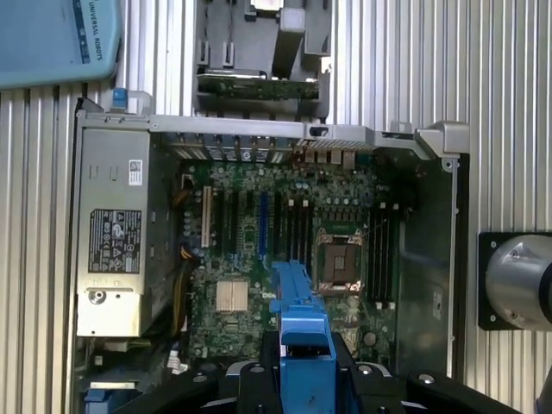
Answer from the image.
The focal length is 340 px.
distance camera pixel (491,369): Around 0.547 m.
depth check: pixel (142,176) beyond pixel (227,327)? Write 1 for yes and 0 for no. 0
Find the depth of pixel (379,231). The depth is 0.512 m.
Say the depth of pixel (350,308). The camera is 0.509 m from pixel (350,308).
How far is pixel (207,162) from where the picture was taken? 0.492 m, roughly.
